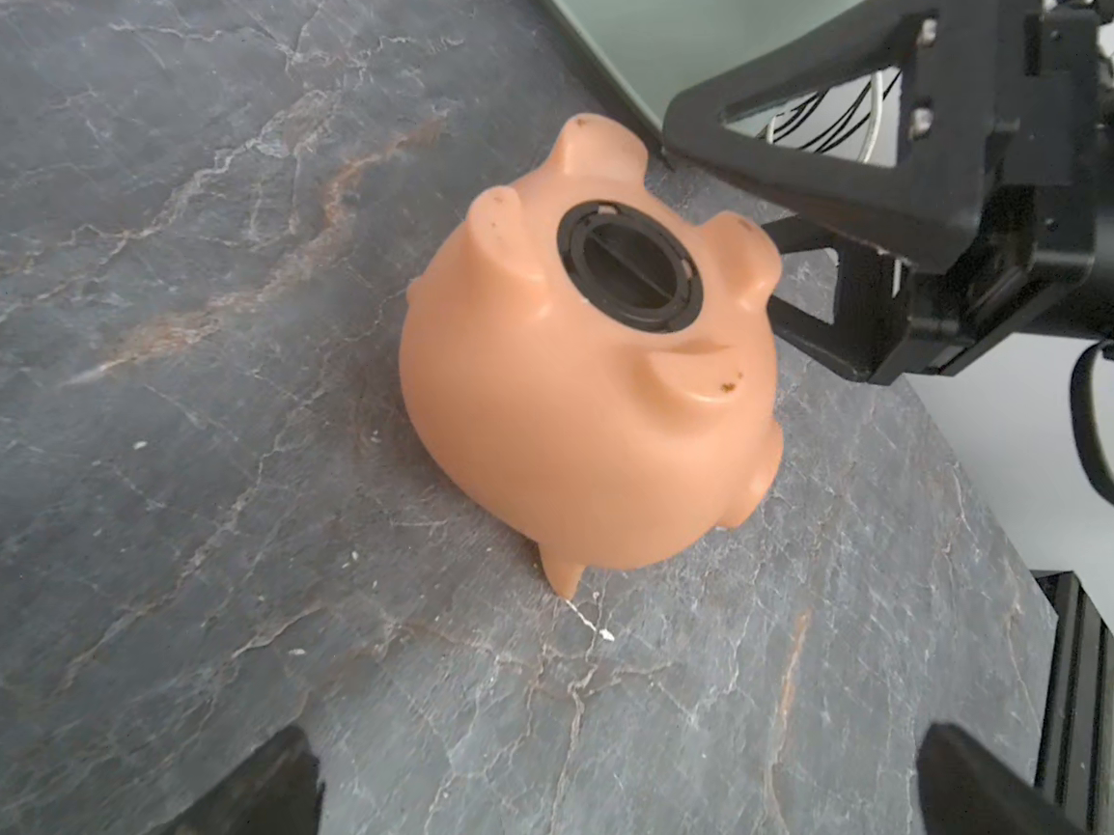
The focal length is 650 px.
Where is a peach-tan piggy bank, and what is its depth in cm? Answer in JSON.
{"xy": [586, 329], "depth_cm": 15.6}
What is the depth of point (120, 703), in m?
0.149
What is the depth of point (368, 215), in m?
0.245
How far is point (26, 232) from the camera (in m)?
0.175
